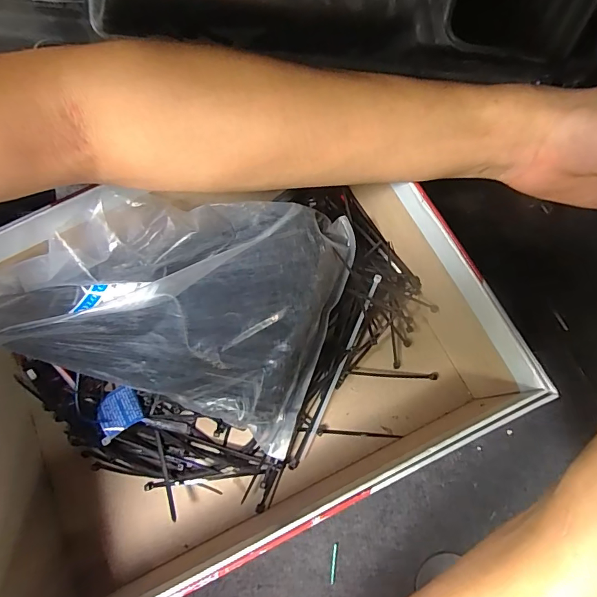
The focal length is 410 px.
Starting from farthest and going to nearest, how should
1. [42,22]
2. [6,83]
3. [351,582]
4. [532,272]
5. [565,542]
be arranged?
[532,272]
[351,582]
[42,22]
[6,83]
[565,542]

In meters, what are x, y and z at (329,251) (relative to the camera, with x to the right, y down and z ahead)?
(0.022, -0.035, 0.300)

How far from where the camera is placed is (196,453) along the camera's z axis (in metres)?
0.30

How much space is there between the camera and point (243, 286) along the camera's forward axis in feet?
0.90

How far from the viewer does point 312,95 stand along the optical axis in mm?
208

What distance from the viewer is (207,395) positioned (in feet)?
0.93

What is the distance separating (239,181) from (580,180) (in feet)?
0.61

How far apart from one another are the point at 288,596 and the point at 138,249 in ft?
0.84

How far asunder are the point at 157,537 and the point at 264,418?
11.3 centimetres

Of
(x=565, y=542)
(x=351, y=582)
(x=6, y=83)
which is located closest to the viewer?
(x=565, y=542)

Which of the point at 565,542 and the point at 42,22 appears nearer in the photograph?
the point at 565,542

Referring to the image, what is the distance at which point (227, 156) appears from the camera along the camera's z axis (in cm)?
21.7

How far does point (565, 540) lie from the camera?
0.15m

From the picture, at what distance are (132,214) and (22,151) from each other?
8.0 cm

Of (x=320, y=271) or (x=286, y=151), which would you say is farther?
(x=320, y=271)

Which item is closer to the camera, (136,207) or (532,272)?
(136,207)

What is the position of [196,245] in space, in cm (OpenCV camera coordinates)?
(-7.1, -3.7, 28.7)

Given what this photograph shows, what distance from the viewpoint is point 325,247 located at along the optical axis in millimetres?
301

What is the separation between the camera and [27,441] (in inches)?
11.85

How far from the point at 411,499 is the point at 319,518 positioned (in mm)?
124

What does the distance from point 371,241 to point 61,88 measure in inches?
8.75

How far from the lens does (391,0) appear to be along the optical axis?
21.4 centimetres

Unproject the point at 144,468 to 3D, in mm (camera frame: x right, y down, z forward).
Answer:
(-113, 124, 302)
